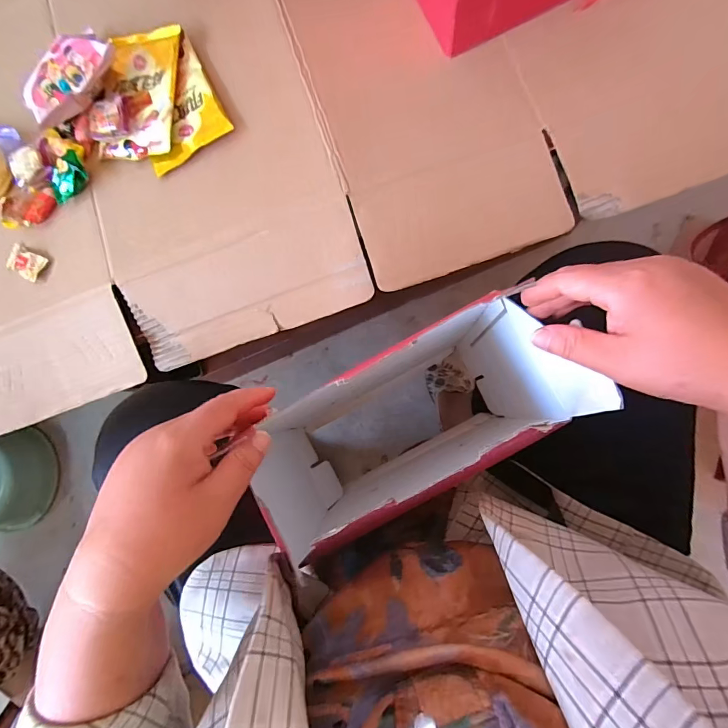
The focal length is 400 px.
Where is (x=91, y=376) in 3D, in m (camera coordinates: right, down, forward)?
(-0.321, 0.015, 0.468)

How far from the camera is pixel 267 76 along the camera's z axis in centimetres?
45.8

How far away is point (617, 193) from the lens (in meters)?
0.417

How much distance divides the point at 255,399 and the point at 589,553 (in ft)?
0.847

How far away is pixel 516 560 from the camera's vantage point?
243 mm

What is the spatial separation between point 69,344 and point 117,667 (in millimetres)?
376

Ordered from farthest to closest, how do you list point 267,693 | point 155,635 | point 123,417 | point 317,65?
point 317,65 > point 123,417 > point 155,635 > point 267,693

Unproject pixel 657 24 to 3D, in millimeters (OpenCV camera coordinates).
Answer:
(314, -363, 424)

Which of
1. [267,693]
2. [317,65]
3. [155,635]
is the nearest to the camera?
[267,693]

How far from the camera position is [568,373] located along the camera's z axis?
0.299 m

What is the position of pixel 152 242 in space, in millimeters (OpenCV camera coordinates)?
(-240, -138, 450)

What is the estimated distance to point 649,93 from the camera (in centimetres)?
41.8

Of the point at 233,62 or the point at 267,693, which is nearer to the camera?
the point at 267,693

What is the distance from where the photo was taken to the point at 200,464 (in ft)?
0.810

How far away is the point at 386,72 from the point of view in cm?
44.5

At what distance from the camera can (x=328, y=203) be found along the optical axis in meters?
0.433

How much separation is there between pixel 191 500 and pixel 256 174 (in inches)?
14.00

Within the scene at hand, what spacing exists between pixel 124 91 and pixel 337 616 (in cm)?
60.6

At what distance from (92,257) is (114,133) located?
0.143m

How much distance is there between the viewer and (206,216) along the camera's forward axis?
0.441m

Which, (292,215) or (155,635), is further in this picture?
(292,215)

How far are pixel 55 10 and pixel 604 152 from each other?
2.329 ft

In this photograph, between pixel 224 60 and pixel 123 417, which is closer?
pixel 123 417
